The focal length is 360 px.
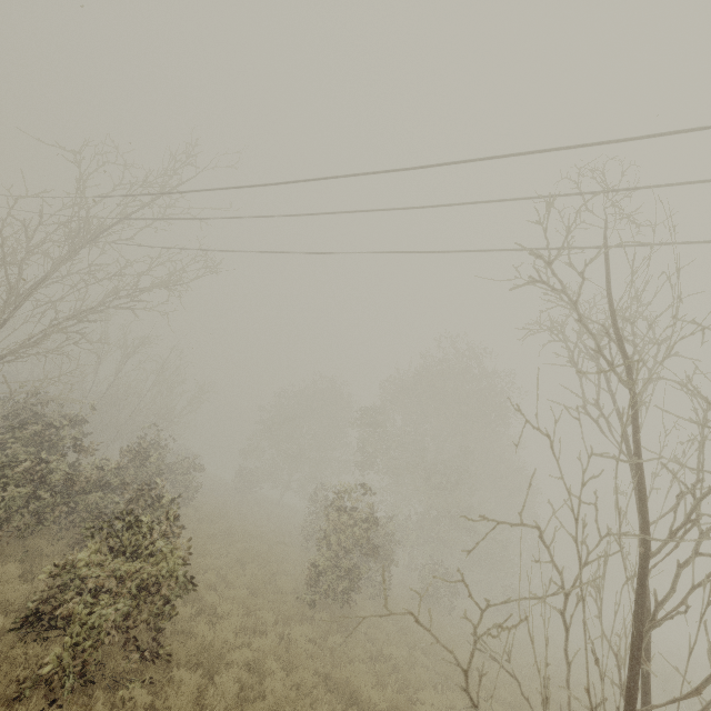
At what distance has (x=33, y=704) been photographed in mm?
4664

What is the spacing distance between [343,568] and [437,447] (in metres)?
19.9

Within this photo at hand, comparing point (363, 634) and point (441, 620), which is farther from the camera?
point (441, 620)

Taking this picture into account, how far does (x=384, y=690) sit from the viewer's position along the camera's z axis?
7.61 meters

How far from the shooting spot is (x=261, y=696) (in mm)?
6727

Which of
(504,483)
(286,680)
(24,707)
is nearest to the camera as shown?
(24,707)

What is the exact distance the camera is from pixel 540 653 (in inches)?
642

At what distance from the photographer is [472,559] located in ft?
85.3

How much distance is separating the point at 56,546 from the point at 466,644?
569 inches

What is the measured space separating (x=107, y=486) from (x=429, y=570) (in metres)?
15.9

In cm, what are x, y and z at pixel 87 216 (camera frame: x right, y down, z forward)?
(-1018, -529, 1349)

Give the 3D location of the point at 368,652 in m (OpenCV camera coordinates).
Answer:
(0.35, 8.24, 9.85)

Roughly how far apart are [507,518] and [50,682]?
34513 mm

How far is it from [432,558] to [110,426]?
73.9ft

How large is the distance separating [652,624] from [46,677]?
25.8 ft

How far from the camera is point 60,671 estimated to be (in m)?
4.75

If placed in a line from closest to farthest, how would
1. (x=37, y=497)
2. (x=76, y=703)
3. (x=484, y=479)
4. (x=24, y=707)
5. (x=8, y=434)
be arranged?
(x=24, y=707), (x=76, y=703), (x=37, y=497), (x=8, y=434), (x=484, y=479)

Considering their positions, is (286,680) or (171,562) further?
(286,680)

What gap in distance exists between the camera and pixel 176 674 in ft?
19.9

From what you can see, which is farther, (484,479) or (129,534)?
(484,479)

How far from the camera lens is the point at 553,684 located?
44.5 ft

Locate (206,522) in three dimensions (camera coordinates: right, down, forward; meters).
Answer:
(-7.80, 8.73, 18.56)
